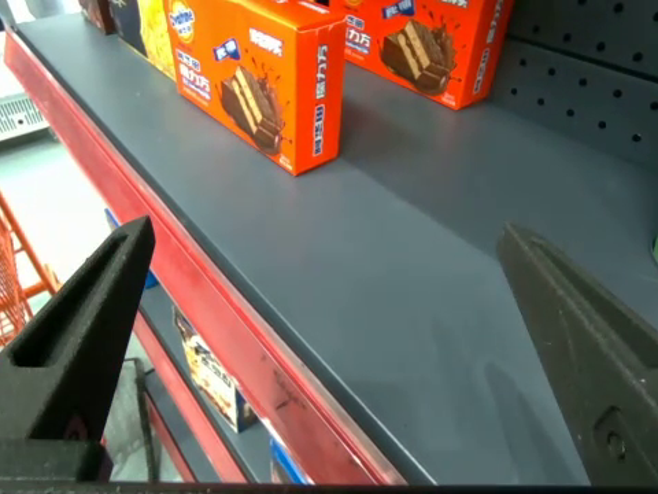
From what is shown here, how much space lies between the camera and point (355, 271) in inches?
10.72

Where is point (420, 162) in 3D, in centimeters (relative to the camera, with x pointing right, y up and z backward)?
(7.0, 6.6, -35.7)

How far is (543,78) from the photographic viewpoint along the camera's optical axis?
0.396 m

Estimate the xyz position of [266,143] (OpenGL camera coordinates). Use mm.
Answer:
(-48, 79, -342)

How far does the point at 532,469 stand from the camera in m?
0.198

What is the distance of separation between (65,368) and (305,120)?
25.6 cm

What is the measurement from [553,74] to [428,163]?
14.2 centimetres

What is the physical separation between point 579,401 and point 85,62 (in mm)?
534

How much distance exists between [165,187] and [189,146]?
0.055 meters

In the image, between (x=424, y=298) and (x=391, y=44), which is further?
(x=391, y=44)

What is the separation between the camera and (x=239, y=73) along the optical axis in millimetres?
327

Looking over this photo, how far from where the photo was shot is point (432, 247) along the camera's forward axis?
0.948 ft

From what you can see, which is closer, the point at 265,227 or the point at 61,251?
the point at 265,227

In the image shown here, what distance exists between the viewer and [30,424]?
0.207ft

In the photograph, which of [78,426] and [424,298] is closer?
[78,426]

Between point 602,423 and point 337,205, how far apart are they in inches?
9.48

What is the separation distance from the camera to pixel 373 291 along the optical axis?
26.2 cm

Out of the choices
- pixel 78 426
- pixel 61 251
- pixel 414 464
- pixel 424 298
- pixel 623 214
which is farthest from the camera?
pixel 61 251

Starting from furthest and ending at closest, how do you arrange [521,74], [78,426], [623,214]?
1. [521,74]
2. [623,214]
3. [78,426]

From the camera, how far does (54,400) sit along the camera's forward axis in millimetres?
68

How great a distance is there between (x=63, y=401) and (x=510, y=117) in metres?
0.427

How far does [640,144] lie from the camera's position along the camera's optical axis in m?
0.365

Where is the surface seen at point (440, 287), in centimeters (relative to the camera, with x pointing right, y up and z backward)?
(6.4, -2.3, -26.6)
